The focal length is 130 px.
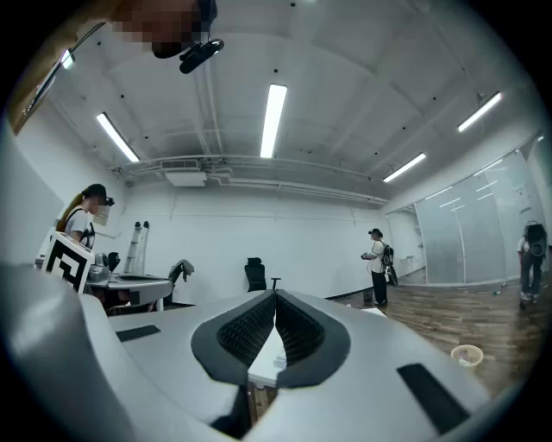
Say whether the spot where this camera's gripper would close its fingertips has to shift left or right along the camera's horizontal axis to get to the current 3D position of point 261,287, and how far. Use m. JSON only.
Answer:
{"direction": "left", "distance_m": 0.272}

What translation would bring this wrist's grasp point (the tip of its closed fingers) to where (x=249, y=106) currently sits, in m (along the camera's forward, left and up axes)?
(1.650, 0.438, 2.075)

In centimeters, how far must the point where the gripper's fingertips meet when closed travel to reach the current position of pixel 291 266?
291.0

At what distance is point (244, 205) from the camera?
3.004m

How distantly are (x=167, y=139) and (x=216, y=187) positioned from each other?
5.148 feet

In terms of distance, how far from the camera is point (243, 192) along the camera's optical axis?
308.5cm

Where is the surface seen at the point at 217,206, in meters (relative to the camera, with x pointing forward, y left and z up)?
(2.863, 1.346, 0.411)

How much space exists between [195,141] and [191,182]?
907mm

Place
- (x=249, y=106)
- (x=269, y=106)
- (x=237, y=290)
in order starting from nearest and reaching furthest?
(x=269, y=106) < (x=249, y=106) < (x=237, y=290)

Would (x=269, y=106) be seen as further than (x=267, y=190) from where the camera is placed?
No

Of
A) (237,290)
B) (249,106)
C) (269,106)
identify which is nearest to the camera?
(269,106)

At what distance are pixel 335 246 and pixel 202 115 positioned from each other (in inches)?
159.40

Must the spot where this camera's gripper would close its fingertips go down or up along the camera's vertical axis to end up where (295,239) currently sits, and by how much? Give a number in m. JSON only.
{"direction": "down", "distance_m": 0.305}

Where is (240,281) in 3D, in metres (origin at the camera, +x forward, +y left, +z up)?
(2.533, 0.738, -1.198)

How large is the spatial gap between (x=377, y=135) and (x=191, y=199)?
15.383ft

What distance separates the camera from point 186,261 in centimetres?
195.3

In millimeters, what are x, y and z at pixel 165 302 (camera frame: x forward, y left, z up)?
(1529, 1787, -1265)

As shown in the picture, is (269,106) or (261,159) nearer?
(269,106)

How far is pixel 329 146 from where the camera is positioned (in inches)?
108.13

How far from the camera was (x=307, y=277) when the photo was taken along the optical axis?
2855 mm

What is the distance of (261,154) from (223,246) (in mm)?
1959

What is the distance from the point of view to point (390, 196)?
11.371ft

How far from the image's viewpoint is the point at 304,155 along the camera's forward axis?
3088mm

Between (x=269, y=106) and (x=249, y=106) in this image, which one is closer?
(x=269, y=106)

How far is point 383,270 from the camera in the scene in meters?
2.120

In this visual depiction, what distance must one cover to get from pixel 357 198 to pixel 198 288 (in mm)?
4530

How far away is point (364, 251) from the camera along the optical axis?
3335 millimetres
